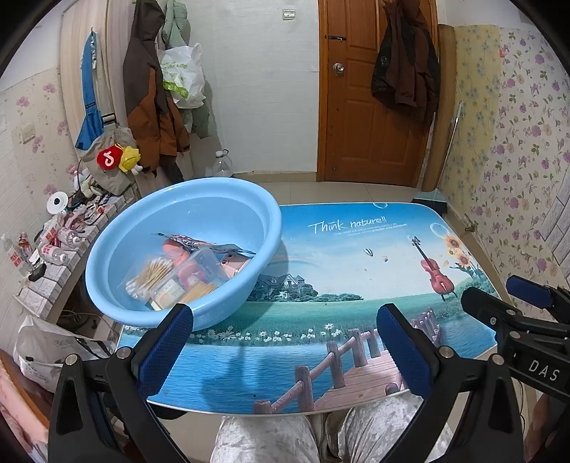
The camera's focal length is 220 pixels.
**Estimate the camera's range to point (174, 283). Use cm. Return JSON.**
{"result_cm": 25.6}

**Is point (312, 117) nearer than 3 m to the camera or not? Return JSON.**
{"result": true}

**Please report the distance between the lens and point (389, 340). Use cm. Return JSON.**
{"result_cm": 9.3}

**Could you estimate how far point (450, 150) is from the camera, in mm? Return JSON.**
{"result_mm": 1167}

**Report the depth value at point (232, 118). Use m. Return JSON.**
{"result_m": 1.354}

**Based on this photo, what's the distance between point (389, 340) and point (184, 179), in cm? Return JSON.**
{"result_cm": 149.9}

